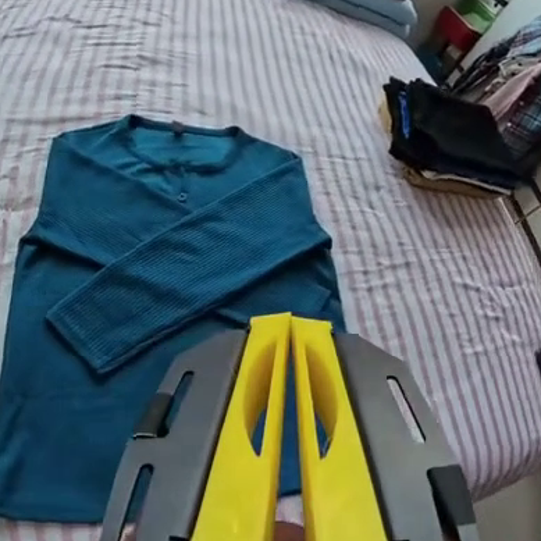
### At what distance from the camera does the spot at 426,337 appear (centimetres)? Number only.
76.8

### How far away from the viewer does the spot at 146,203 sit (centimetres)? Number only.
70.4

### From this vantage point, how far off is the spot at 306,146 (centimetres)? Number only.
94.0

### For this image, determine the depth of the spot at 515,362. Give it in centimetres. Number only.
81.9

